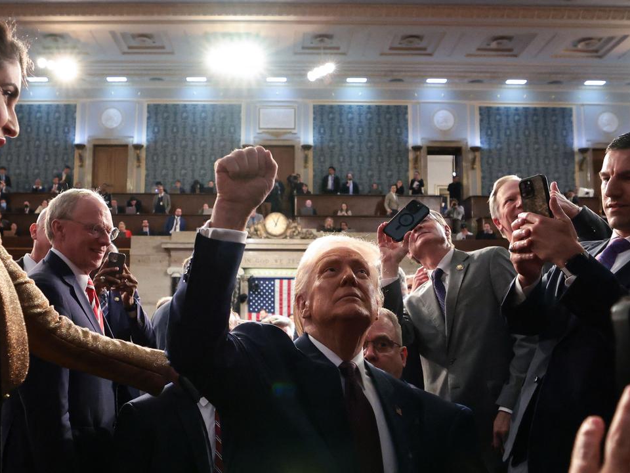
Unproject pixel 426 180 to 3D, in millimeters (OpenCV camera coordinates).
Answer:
(2755, -1376, 14793)

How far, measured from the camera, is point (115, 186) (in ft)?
47.8

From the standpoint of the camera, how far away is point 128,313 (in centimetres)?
274

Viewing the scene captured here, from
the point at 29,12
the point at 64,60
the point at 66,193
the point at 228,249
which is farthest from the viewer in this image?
the point at 64,60

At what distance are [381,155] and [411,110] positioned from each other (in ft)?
4.54

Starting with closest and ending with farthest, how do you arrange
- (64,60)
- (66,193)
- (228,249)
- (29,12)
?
(228,249) < (66,193) < (29,12) < (64,60)

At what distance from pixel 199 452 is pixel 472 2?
1149 centimetres

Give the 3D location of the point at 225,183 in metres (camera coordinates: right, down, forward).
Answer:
(-0.19, -0.11, 1.24)

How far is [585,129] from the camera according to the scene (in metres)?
15.0

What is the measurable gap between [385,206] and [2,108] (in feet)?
39.0

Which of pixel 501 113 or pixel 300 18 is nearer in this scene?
pixel 300 18

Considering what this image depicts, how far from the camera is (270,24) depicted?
11.9 m

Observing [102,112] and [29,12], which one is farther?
[102,112]

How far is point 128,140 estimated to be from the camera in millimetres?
14655

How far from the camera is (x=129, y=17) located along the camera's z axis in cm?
1159

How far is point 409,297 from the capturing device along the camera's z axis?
2.84 m

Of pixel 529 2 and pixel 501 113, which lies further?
pixel 501 113

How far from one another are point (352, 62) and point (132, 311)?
39.7ft

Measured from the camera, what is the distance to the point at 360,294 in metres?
1.66

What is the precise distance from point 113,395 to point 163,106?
13.8 m

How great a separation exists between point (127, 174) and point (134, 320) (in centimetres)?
1254

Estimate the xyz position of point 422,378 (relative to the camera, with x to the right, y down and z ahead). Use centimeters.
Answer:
(50, 67, 279)

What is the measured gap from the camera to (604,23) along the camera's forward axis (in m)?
11.9
